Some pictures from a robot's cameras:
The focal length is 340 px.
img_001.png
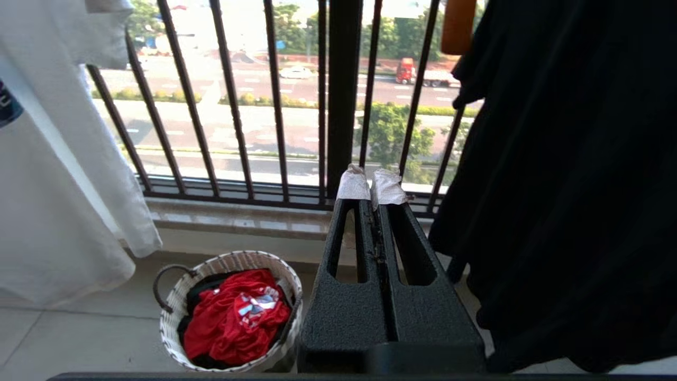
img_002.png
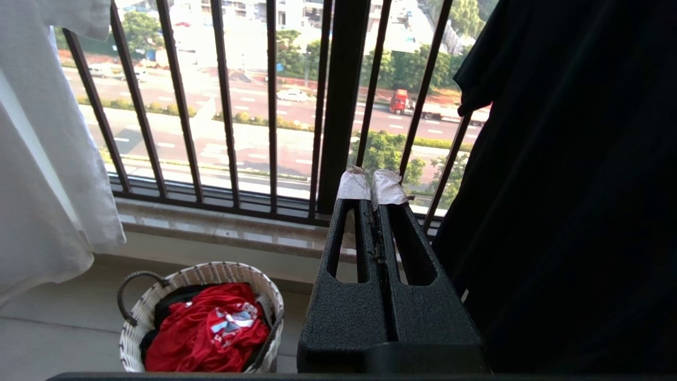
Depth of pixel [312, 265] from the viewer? Roughly 124.4 centimeters from the viewpoint.
